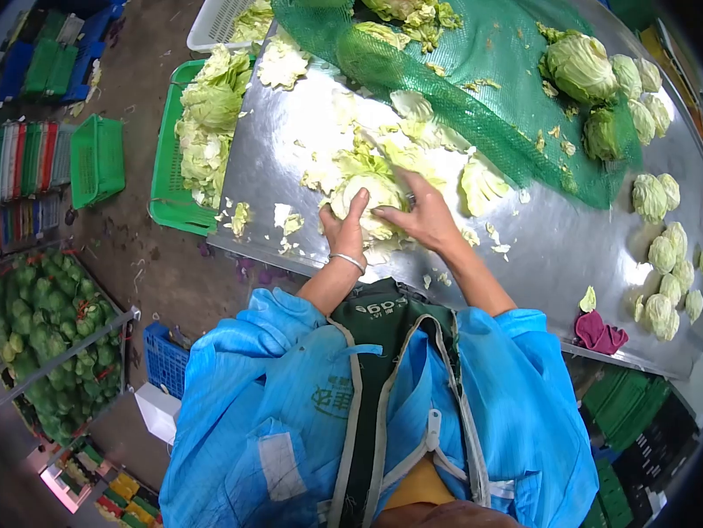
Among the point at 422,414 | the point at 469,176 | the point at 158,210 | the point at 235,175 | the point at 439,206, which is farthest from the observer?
the point at 158,210

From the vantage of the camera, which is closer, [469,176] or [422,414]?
[422,414]

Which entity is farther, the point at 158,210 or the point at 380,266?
the point at 158,210

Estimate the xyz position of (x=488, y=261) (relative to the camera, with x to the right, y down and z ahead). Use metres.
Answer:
(0.280, -0.005, 0.503)

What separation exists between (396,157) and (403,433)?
42.3 cm

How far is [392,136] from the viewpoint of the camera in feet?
1.500

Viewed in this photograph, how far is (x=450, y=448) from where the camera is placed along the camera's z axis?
16.3 centimetres

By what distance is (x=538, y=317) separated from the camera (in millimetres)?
297

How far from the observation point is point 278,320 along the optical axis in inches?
12.35

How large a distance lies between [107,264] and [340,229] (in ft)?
6.680

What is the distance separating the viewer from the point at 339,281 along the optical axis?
0.377 m

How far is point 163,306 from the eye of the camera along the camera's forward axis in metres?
1.378

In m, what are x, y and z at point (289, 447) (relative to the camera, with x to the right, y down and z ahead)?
(-0.037, 0.117, 0.140)

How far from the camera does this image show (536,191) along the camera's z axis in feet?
1.484

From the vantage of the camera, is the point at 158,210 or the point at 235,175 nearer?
the point at 235,175

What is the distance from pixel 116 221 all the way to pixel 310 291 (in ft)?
5.864

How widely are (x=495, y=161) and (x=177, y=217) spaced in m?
0.924

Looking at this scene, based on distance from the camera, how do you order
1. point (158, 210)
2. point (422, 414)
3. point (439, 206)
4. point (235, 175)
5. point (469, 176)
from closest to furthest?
point (422, 414) < point (439, 206) < point (469, 176) < point (235, 175) < point (158, 210)

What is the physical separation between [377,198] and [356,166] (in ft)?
0.331

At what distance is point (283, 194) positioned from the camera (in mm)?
513

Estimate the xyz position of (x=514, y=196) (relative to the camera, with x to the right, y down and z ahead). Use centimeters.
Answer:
(32.7, -13.3, 45.8)

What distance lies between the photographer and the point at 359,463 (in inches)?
5.94

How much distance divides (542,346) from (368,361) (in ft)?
0.748
